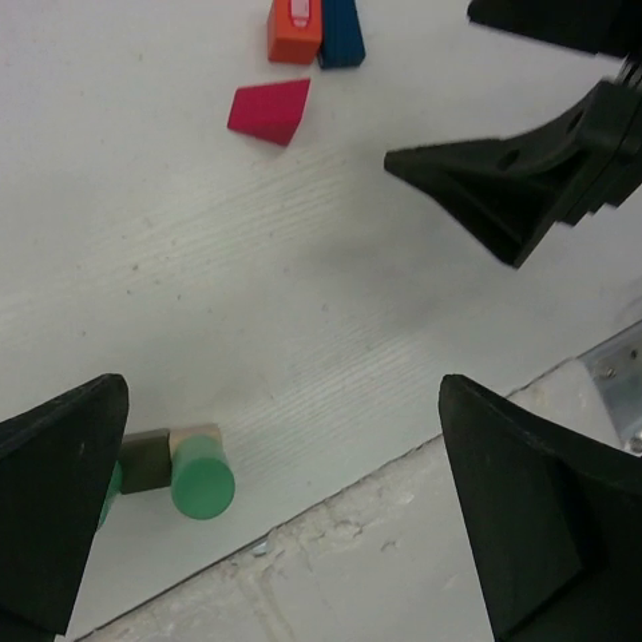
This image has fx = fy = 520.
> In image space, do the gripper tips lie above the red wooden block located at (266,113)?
no
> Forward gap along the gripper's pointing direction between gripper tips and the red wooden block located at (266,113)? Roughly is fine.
24 cm
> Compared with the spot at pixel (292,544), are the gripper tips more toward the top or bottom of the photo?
top
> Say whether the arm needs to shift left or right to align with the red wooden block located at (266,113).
left
